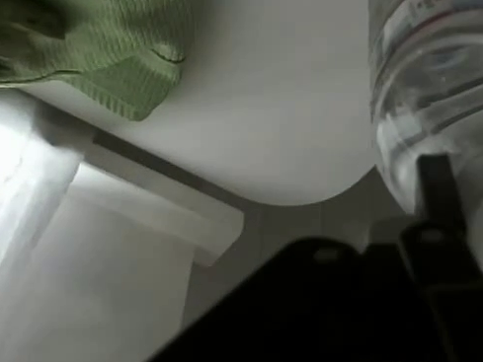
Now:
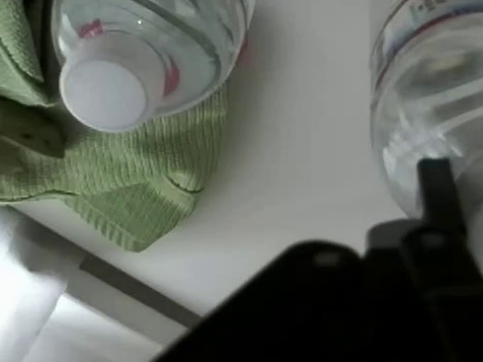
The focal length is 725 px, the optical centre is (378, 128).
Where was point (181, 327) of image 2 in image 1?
[185, 187]
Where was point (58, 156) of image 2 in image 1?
[60, 38]
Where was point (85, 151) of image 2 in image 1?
[82, 33]
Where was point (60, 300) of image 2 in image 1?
[79, 169]
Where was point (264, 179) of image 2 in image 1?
[237, 50]
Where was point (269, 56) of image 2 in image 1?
out of view
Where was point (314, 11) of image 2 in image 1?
out of view
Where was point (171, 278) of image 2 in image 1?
[172, 147]
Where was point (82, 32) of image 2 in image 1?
out of view
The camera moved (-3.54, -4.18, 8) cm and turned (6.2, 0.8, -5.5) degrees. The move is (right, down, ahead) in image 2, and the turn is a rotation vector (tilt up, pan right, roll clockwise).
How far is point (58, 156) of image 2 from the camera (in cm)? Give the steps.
In image 1: (60, 38)
Lens distortion: small
Corrected for the turn = (60, 38) rotated by (-6.2, -0.8, 5.5) degrees = (57, 86)
Shift in y = 86 − 156 = -70 px
Pixels from centre = 86 − 128 = -42 px
Depth = (focal length × move down − pixels from centre × move ahead) / shift = (725 × (-4.18) − (-42) × 8) / (-70) = (-3030.5 − (-336)) / (-70) = -2694.5 / (-70) = 38.5 cm
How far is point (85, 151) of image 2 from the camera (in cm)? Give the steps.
In image 1: (82, 33)
Lens distortion: small
Corrected for the turn = (82, 33) rotated by (-6.2, -0.8, 5.5) degrees = (80, 83)
Shift in y = 83 − 151 = -68 px
Pixels from centre = 83 − 128 = -45 px
Depth = (focal length × move down − pixels from centre × move ahead) / shift = (725 × (-4.18) − (-45) × 8) / (-68) = (-3030.5 − (-360)) / (-68) = -2670.5 / (-68) = 39.3 cm
